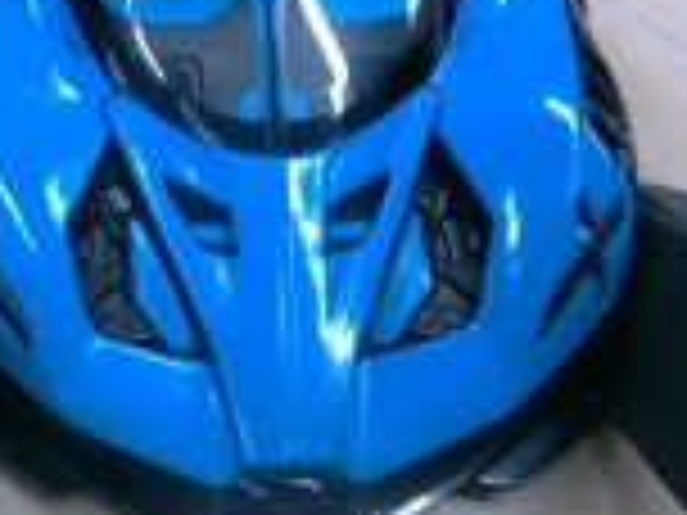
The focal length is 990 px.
Q1. What distance is point column 431, row 490 from the camera at (centimeters)?
A1. Roughly 9.5 cm

Q2. Work out how far the blue toy car near column 277, row 97 is from the camera's viewpoint. In centimeters, please.
A2. Roughly 9.6 cm

Q3. What distance is point column 503, row 359 from the camera at (centimeters)?
A3. Roughly 9.2 cm

